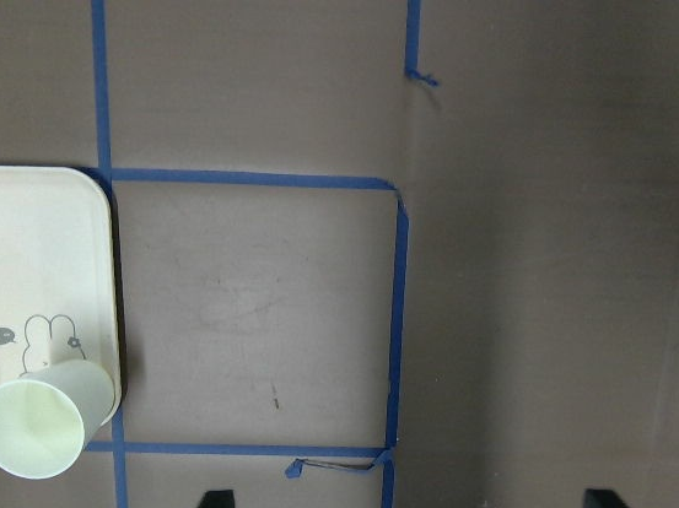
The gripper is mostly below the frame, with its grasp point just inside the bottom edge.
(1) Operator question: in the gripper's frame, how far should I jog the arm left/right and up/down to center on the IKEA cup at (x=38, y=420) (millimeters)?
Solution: 268 millimeters left, 68 millimeters down
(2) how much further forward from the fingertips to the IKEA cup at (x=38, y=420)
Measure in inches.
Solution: about 10.5 inches
